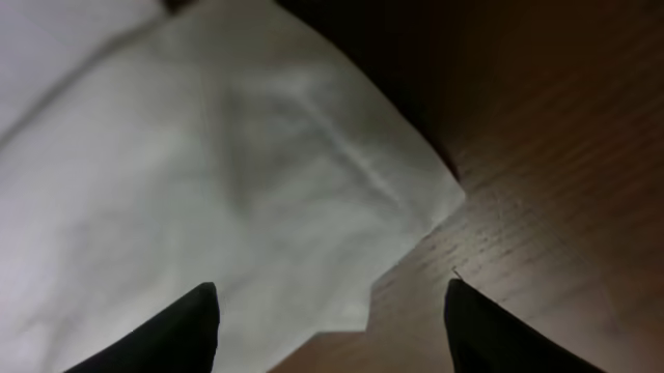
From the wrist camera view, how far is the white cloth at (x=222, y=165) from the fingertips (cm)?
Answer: 6.6
